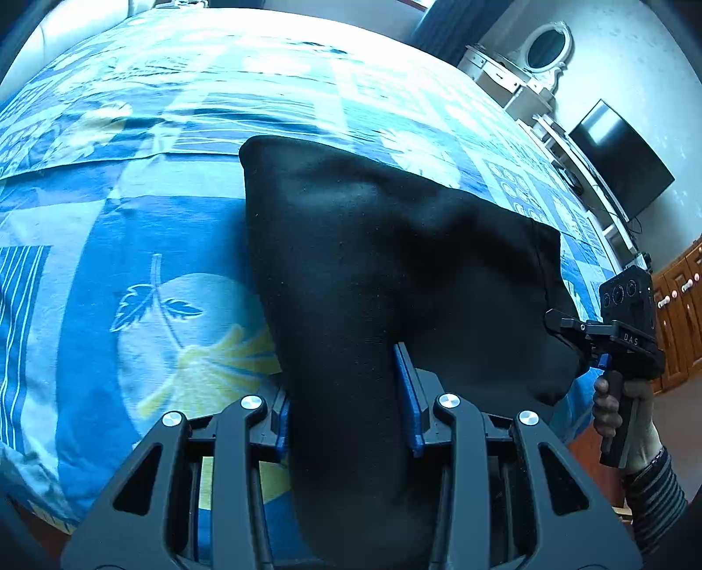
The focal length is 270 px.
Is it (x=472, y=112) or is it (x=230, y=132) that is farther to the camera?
(x=472, y=112)

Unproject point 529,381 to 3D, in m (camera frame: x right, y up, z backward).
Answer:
(0.131, -0.072, -0.155)

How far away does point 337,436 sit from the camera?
91 millimetres

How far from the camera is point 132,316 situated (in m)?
0.12

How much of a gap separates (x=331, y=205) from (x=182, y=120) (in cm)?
22.2

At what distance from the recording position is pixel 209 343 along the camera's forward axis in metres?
0.13

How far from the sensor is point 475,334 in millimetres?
156

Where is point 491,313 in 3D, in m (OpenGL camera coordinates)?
(0.099, -0.022, -0.170)

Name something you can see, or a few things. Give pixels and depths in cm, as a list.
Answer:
- black pants [373,262]: 13.6 cm

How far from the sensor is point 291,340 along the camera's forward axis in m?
0.10

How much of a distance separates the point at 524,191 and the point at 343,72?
423 millimetres

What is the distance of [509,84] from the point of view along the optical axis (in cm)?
157.9

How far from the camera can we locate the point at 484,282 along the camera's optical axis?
0.584ft

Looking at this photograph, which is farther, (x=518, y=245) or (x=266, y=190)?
(x=518, y=245)

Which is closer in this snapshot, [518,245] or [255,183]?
[255,183]

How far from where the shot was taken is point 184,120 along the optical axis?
207 mm

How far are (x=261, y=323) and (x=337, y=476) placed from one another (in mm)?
94

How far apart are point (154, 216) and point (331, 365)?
16.2 centimetres
